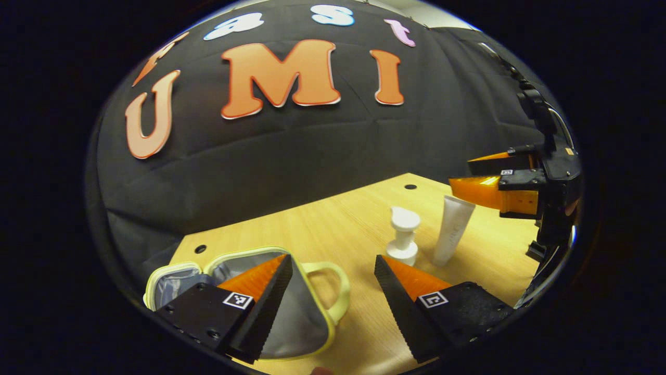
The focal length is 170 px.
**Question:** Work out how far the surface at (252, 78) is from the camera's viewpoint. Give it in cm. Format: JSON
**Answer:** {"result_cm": 34.0}

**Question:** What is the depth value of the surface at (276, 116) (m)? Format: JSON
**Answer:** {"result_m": 0.411}

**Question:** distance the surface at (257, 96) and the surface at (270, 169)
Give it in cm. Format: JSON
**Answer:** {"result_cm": 26.0}

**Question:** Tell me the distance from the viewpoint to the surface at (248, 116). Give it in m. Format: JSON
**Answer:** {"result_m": 0.401}

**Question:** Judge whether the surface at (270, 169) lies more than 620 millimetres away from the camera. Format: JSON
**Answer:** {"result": false}

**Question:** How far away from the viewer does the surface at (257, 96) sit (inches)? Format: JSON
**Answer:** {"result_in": 14.7}

